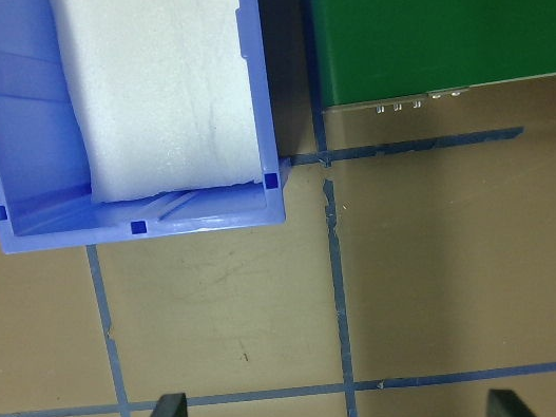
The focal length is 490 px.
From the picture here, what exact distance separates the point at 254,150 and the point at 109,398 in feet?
1.031

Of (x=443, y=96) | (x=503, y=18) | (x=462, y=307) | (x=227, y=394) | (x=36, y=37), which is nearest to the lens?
(x=503, y=18)

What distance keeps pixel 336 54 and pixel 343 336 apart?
0.895 ft

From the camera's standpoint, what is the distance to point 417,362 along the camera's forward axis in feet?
1.599

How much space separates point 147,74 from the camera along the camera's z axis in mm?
416

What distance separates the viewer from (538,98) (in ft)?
1.421

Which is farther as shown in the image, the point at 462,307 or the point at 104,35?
the point at 462,307

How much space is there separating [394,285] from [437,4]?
0.831 feet

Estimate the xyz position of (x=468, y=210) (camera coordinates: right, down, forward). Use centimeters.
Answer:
(18.1, 0.2, 45.6)

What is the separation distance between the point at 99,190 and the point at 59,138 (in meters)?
0.053

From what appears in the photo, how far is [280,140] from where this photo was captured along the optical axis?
45.7 cm

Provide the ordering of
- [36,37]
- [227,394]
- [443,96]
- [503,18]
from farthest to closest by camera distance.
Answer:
[227,394] → [443,96] → [36,37] → [503,18]

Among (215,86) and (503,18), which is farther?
(215,86)

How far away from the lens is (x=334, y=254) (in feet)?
1.552

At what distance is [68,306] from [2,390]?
12.7 cm

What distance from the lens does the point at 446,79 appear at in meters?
0.367

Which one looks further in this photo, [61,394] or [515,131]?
[61,394]

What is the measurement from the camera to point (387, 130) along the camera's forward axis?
17.63 inches

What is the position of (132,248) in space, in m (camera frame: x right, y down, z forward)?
(-0.144, 0.040, 0.487)

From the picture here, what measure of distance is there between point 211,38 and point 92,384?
1.221ft

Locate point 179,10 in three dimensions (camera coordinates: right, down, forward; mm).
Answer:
(-79, -161, 405)

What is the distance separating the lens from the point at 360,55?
36.9cm

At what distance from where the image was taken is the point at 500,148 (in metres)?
0.443
